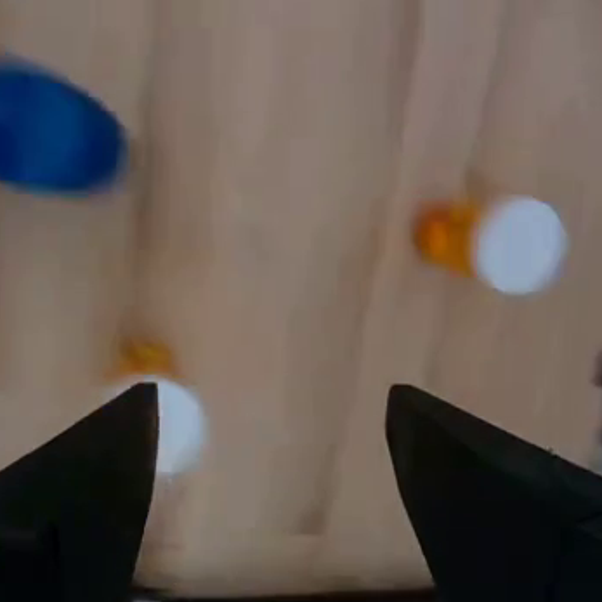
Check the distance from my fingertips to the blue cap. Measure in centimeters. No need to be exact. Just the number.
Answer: 13
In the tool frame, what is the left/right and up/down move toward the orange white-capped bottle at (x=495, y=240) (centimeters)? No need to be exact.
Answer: 11 to the right, then 0 up
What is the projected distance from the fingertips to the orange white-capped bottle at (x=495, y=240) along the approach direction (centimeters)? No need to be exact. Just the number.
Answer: 16
